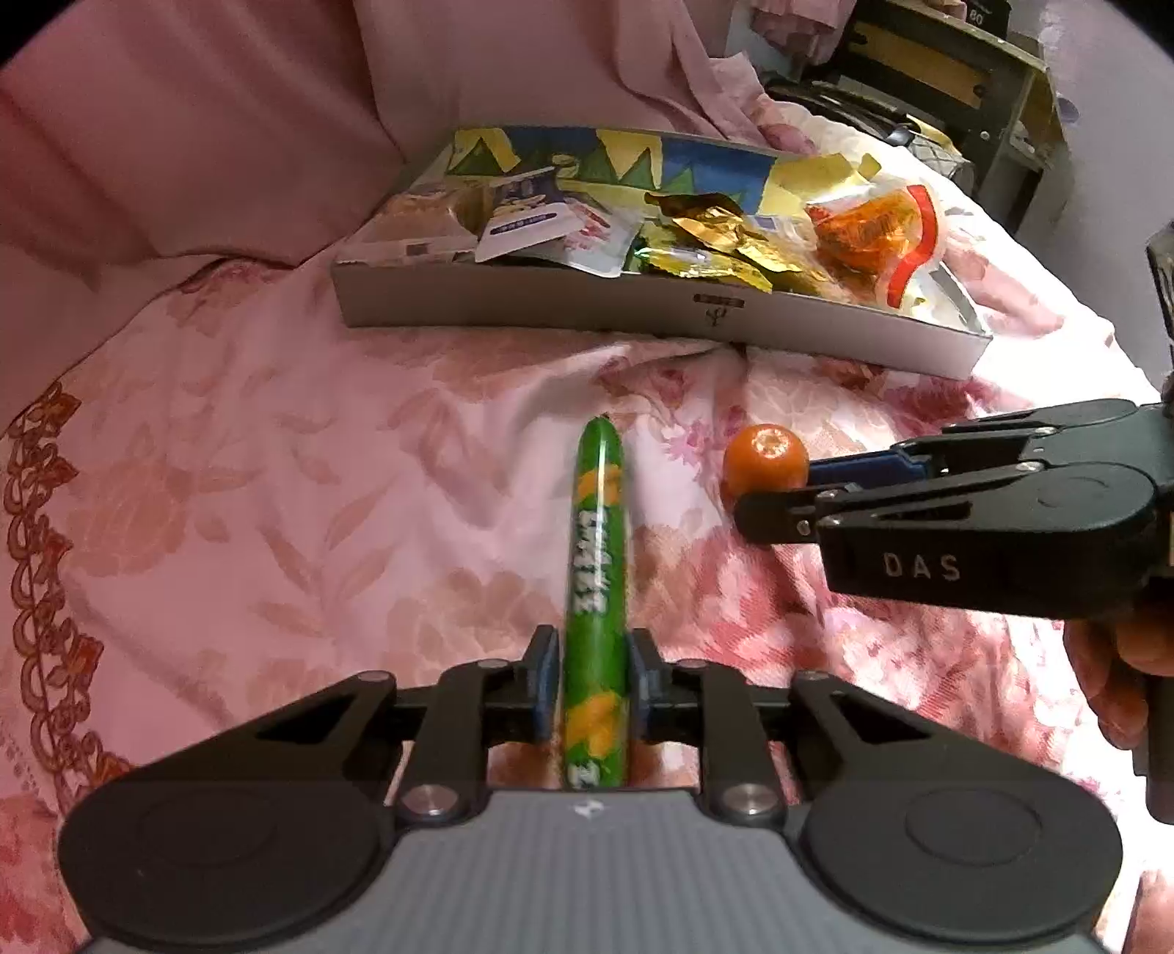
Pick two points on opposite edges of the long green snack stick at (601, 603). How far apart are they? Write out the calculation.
Real span ≈ 1.8 cm
Edges: (566, 603), (628, 603)
Span in pixels = 628 − 566 = 62 px
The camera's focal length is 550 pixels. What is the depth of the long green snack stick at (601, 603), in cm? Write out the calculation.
Depth = focal length × real span ÷ span in pixels = 550 × 1.8 ÷ 62 = 16.0 cm
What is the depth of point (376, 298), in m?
0.231
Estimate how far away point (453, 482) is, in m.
0.194
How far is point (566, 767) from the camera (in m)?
0.126
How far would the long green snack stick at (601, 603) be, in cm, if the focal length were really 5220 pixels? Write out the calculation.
Depth = focal length × real span ÷ span in pixels = 5220 × 1.8 ÷ 62 = 151.5 cm
